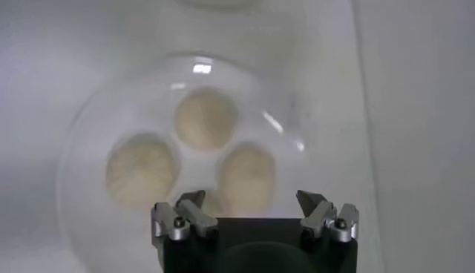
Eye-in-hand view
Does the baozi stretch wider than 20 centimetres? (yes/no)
No
